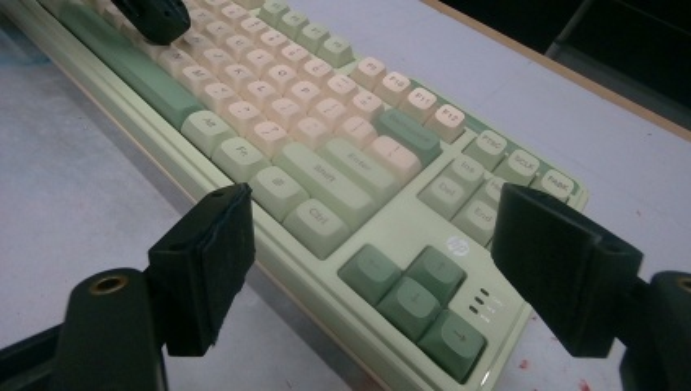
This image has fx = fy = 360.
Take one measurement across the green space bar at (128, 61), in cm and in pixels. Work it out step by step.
True size ≈ 1.7 cm
Edge pixels: (118, 74), (138, 50)
Size in pixels = √((138 - 118)² + (74 - 50)²) = 31 px
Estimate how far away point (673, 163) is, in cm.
30.2
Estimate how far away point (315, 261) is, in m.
0.137
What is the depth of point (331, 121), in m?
0.183
